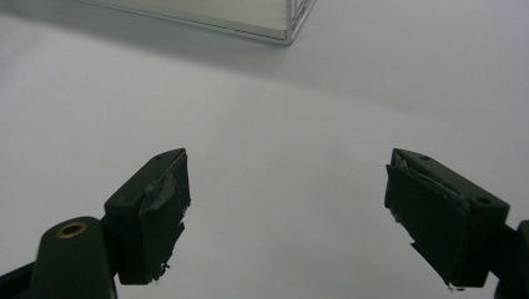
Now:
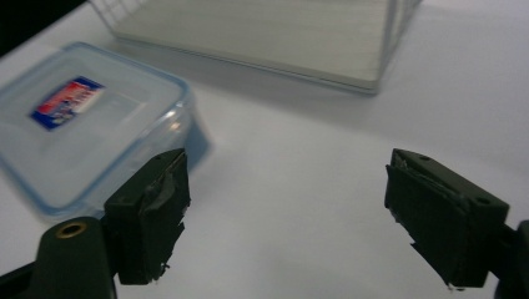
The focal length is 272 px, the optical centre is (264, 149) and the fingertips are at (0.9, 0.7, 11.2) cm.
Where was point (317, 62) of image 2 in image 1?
[231, 13]
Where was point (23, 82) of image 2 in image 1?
out of view
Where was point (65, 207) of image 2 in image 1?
out of view
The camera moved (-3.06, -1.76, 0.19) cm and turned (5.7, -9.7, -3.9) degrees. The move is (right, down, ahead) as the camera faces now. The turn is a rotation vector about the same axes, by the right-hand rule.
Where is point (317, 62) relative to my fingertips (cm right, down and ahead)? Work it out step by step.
Same point in image 1: (231, 13)
Lens distortion: small
With the camera's turn undone = (231, 13) rotated by (-5.7, 9.7, 3.9) degrees = (286, 45)
Shift in x = 286 - 317 = -31 px
Pixels from centre = 286 - 264 = 22 px
Depth = (focal length × move right - pixels from centre × move ahead) / shift = (272 × (-3.06) - 22 × 0.19) / (-31) = (-832.32 - 4.18) / (-31) = -836.5 / (-31) = 27.0 cm
Right of the camera = (x - centre x) × depth / focal length = (317 - 264) × 27.0 / 272 = 5.3 cm
Down from the camera = (y - centre y) × depth / focal length = (62 - 149) × 27.0 / 272 = -8.6 cm
Offset = (right, down, depth) - fingertips = (5.3, -8.6, 27.0) - (0.9, 0.7, 11.2) = (4.4, -9.3, 15.8) cm
Between the fingers? no
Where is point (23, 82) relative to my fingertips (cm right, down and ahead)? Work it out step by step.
Same point in image 1: out of view, so can't triangulate
Depth by eye ≈ 23.7 cm
Right of the camera ≈ -21.2 cm
Down from the camera ≈ -5.9 cm
Offset = (right, down, depth) - fingertips = (-21.2, -5.9, 23.7) - (0.9, 0.7, 11.2) = (-22.1, -6.6, 12.5) cm
Between the fingers? no
